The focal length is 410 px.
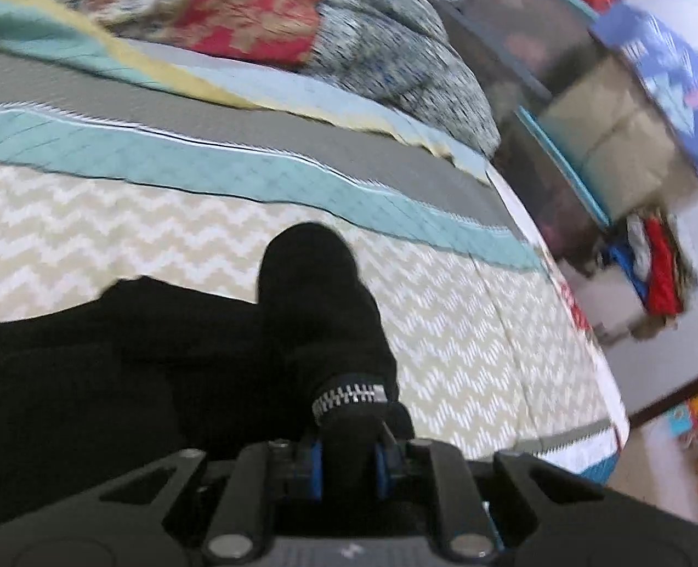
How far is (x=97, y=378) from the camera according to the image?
0.666 feet

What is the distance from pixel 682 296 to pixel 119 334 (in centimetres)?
95.1

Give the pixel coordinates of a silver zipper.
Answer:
(349, 393)

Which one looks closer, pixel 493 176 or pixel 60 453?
pixel 60 453

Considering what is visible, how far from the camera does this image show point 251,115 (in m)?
0.47

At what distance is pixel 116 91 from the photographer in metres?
0.37

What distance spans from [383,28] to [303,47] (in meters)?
0.18

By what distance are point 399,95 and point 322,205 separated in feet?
1.37

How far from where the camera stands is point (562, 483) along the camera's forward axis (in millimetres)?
74

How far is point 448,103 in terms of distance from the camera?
754 millimetres

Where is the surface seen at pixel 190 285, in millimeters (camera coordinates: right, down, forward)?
(-120, 0, 295)

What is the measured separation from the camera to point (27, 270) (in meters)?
0.22

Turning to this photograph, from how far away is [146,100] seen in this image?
1.276 feet

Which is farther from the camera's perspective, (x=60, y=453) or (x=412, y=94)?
(x=412, y=94)

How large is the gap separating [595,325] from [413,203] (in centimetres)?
52.7

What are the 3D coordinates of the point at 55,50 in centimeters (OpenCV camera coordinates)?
(-33.0, -28.1, 32.1)

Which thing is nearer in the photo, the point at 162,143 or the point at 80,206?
the point at 80,206

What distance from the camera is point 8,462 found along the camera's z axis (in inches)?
5.65
